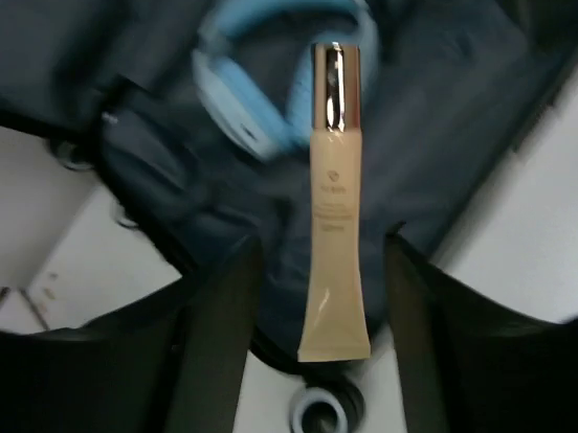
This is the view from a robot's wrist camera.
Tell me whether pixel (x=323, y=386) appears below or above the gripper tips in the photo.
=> Below.
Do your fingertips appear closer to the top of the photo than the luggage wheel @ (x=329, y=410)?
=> Yes.
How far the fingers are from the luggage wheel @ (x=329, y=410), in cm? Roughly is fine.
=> 24cm.
